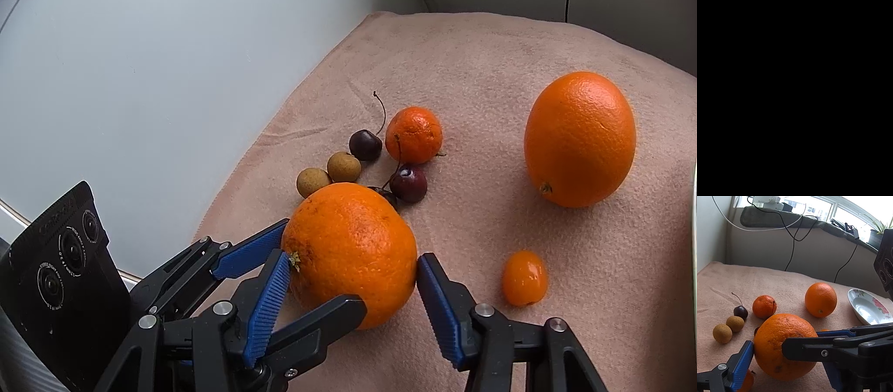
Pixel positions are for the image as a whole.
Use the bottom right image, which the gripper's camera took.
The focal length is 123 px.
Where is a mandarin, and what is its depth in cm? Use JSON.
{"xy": [765, 306], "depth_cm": 19.0}
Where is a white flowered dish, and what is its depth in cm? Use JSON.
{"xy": [866, 307], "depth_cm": 31.5}
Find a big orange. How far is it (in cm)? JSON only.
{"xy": [769, 346], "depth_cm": 10.5}
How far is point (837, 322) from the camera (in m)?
0.244
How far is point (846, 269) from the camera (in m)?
0.504
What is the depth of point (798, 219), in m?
0.353
